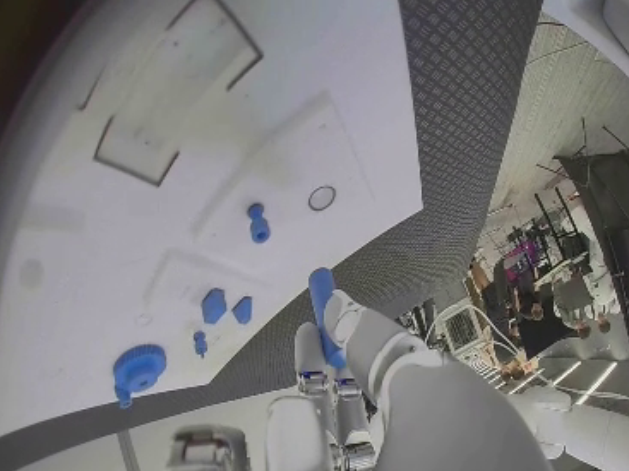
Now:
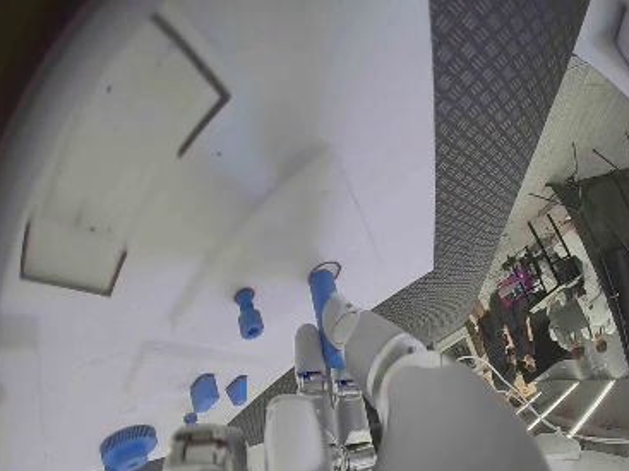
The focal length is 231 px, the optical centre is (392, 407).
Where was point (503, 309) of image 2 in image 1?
[507, 280]
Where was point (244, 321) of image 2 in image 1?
[254, 227]
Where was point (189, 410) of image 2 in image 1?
[198, 327]
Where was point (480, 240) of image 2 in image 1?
[468, 185]
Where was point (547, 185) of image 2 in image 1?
[555, 158]
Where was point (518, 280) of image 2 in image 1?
[523, 251]
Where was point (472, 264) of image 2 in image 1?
[465, 215]
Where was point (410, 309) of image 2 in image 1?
[404, 251]
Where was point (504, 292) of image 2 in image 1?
[509, 263]
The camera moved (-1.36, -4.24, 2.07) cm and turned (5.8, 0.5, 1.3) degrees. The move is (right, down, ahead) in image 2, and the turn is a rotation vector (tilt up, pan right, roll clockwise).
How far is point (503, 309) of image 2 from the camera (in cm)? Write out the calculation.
In image 1: (507, 280)
Lens distortion: too large to triangulate
Depth by eye ~ 234.6 cm
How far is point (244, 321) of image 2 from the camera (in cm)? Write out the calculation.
In image 1: (254, 227)
Lens distortion: too large to triangulate
Depth by eye ~ 10.3 cm
